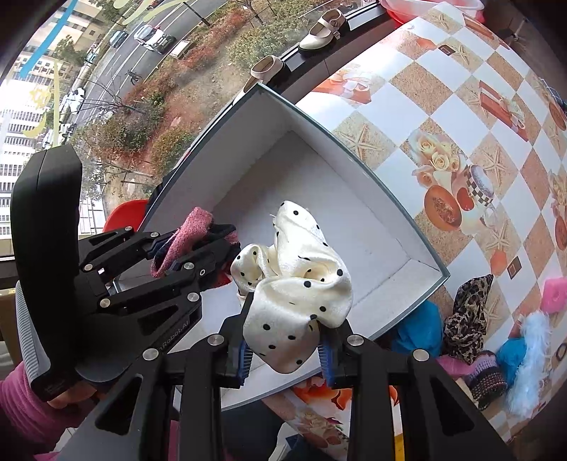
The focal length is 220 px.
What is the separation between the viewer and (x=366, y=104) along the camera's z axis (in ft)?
0.68

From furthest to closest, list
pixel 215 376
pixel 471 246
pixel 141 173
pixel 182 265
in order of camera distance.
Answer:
pixel 141 173 > pixel 471 246 > pixel 182 265 > pixel 215 376

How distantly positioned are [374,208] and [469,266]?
0.14 metres

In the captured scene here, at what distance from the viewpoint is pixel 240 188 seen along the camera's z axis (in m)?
0.26

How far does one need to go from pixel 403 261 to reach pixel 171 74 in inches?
123.93

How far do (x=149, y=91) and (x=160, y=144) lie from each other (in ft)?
3.96

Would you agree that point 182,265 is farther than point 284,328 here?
Yes

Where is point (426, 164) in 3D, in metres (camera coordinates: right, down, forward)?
(0.153, -0.085, 0.192)

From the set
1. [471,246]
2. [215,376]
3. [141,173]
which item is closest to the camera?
[215,376]

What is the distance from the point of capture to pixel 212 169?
0.665ft

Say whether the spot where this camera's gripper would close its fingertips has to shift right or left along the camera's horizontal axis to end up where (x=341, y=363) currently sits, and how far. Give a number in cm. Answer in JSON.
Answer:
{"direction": "right", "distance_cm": 1.9}

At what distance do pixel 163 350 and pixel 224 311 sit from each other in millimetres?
189

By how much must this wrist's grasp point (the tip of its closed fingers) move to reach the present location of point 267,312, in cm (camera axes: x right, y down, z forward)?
(-0.8, -1.1, -5.3)

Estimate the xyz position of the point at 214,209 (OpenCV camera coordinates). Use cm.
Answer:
(-9.3, -4.3, 27.2)

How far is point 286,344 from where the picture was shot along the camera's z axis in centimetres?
8.0

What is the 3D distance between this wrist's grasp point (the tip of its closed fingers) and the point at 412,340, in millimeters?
104

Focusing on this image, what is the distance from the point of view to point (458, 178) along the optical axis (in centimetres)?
17.9

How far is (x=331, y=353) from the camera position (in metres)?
0.07

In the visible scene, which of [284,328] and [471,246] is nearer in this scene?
[284,328]

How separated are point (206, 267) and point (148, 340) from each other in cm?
7.3

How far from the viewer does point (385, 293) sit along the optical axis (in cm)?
18.1

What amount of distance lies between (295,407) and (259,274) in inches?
10.27

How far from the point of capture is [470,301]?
0.14 metres

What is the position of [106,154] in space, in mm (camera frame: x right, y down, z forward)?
(-2886, -1423, 2422)

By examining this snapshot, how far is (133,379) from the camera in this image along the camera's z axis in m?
0.05

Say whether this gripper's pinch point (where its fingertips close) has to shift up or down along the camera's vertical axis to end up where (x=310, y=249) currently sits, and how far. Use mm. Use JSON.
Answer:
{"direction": "up", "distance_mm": 34}

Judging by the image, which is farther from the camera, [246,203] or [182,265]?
[246,203]
